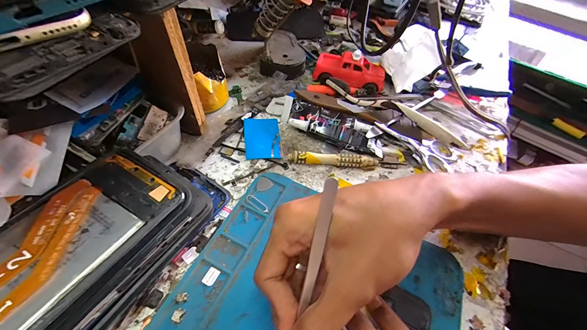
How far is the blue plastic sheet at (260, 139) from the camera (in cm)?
28.4
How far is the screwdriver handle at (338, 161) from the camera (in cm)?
26.4
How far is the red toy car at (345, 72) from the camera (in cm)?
34.0
